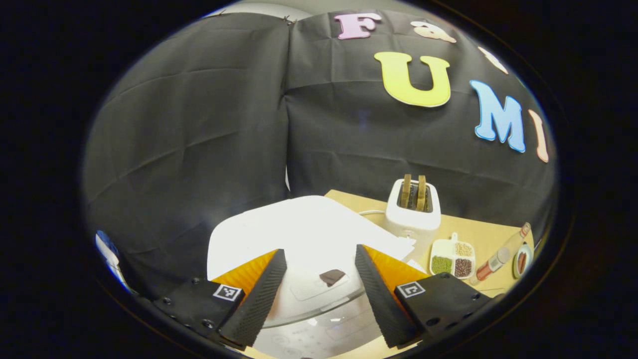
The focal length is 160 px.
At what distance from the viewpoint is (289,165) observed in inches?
38.05

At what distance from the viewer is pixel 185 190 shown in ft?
1.721

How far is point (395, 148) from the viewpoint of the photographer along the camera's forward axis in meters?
0.598

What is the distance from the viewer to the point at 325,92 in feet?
2.165

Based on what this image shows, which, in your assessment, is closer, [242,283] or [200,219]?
[242,283]

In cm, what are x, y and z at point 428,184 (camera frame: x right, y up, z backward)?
(33.2, -1.1, -40.1)

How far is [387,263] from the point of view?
4.32 inches

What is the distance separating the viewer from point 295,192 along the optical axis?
1.049 meters

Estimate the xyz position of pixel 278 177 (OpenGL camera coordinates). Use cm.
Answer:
(-24.4, 2.6, -94.8)

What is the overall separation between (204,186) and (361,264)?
74.2cm

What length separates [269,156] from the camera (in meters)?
0.856

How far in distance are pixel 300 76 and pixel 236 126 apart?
45.9 centimetres

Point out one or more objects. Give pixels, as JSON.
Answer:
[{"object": "rice cooker", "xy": [309, 234]}]

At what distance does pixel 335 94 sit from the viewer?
2.097 ft

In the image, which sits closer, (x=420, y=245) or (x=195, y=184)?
(x=420, y=245)

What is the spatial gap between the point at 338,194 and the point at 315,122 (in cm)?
42.9

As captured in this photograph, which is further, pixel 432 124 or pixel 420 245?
pixel 432 124

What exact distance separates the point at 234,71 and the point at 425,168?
1022 millimetres
